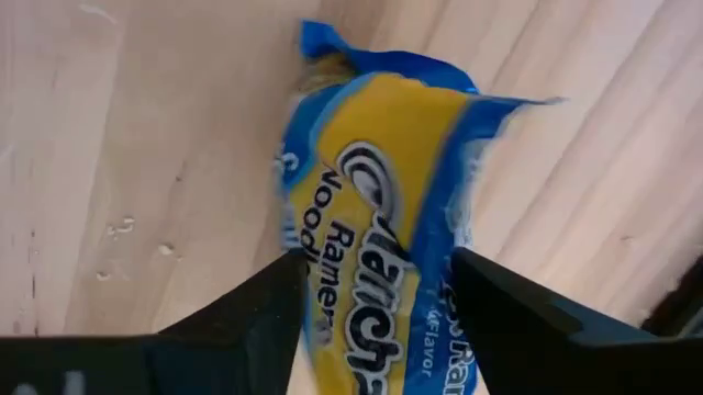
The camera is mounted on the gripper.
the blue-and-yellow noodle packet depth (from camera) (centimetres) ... 9.4
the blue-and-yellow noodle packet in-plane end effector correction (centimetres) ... right by 0.1 and up by 4.1
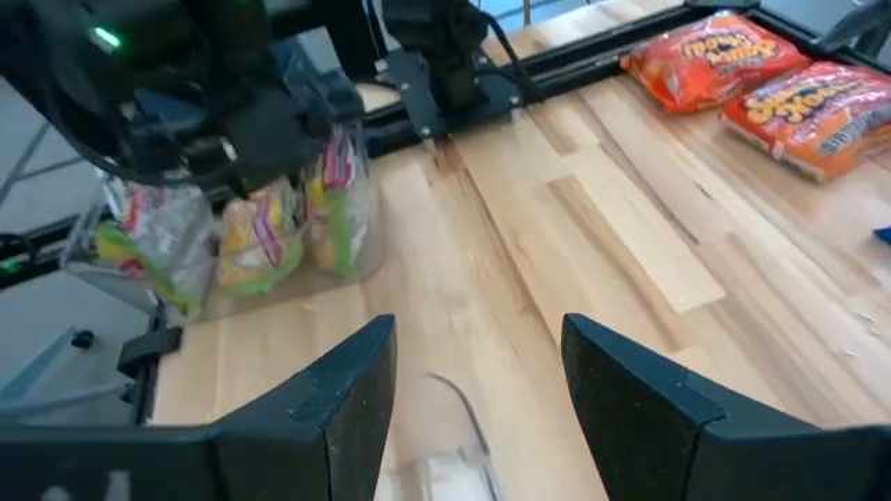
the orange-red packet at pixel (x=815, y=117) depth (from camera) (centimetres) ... 38.2
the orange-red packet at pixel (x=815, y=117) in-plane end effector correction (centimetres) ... right by 30.8 and up by 3.0
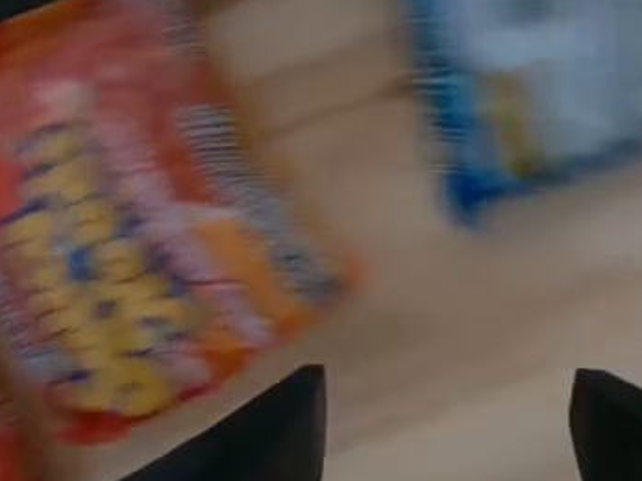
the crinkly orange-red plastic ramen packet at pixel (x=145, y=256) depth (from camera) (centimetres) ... 17.0
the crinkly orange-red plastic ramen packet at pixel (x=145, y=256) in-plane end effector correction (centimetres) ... left by 8.3 and up by 0.7
